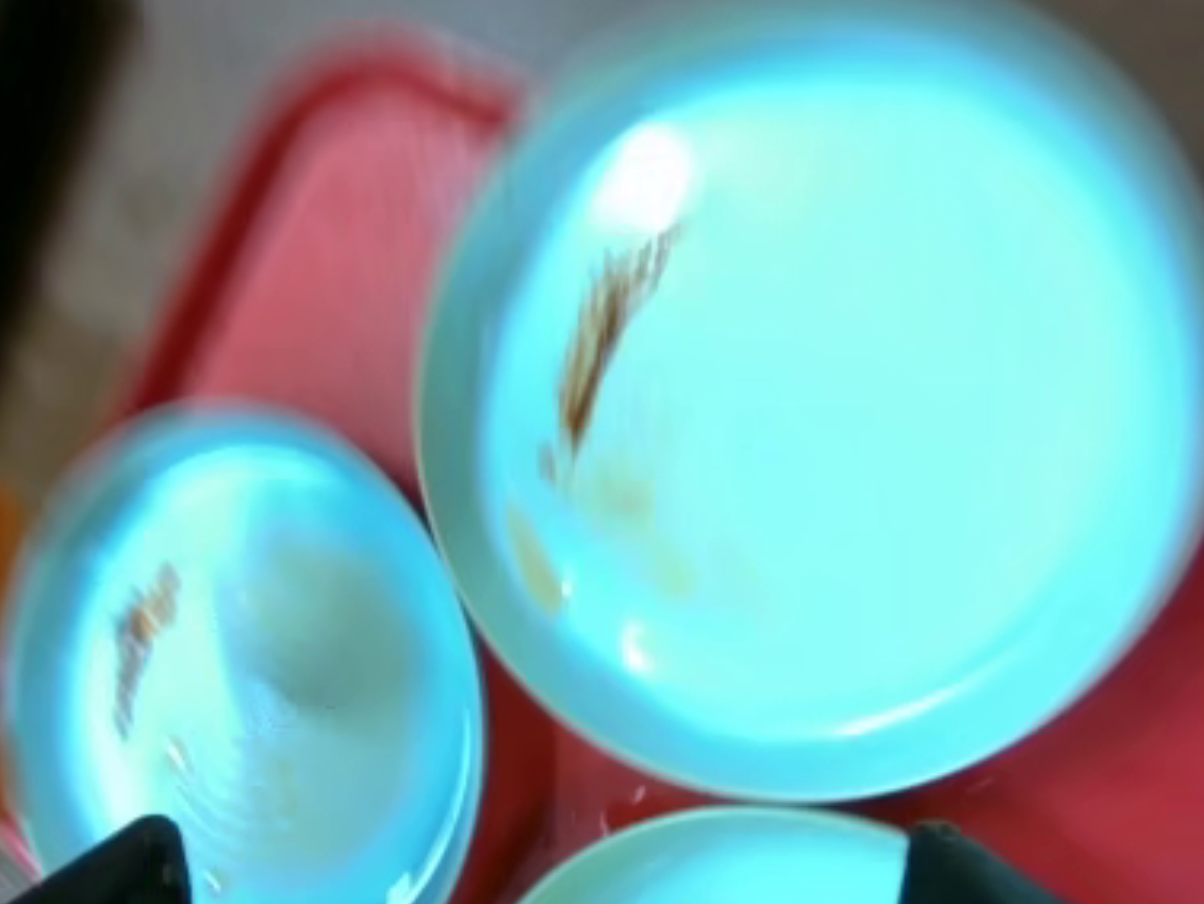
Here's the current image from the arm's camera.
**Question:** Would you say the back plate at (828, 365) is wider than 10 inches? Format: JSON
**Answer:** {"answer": false}

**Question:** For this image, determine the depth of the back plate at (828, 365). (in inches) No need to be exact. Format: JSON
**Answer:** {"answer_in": 10}

